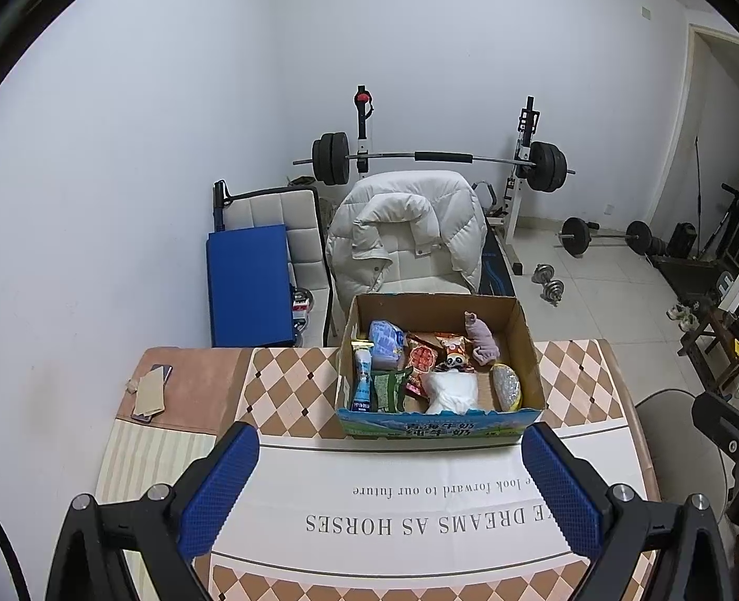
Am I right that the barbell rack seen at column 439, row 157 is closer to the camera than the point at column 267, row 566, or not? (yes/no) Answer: No
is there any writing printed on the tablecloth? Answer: yes, there are english words printed on it, upside down from this view.
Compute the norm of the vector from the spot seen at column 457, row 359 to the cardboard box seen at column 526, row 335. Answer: About 13.7 centimetres, straight-line.
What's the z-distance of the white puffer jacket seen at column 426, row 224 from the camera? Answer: It's about 109.8 centimetres away.
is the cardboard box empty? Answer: no, it has several things in it
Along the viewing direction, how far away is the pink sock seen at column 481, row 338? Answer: 59.5 centimetres from the camera.
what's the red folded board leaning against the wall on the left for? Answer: the board leaning on the left is blue, not red, and it's not clear what it's for.
